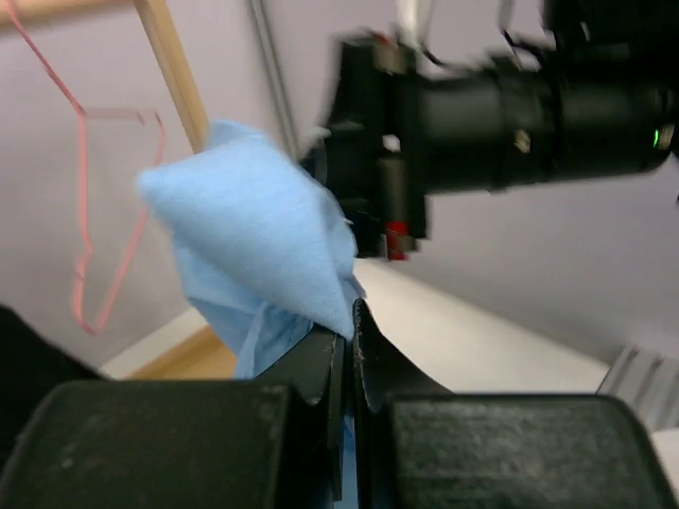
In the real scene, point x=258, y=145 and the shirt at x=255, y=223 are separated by 3 centimetres, point to point.
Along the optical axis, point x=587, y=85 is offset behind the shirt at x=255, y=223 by 5 centimetres.
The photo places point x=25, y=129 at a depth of 63 centimetres.
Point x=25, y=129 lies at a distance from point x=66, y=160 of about 7 centimetres.
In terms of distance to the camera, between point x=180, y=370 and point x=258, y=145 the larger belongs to point x=180, y=370.
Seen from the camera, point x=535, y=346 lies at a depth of 65 centimetres.
